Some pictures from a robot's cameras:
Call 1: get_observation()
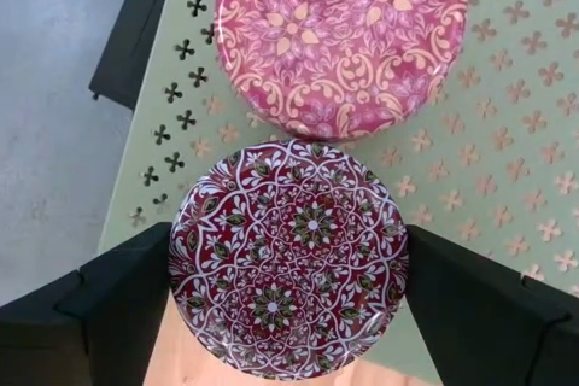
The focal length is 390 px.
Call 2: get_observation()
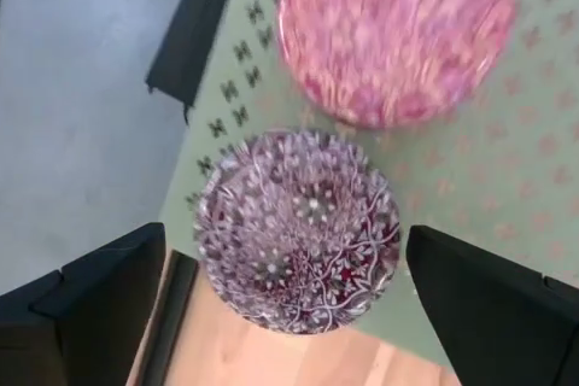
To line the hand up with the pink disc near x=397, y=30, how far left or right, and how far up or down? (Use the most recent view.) right: 2.8 centimeters, then up: 5.6 centimeters
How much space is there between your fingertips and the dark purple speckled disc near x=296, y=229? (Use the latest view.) 0.6 centimeters
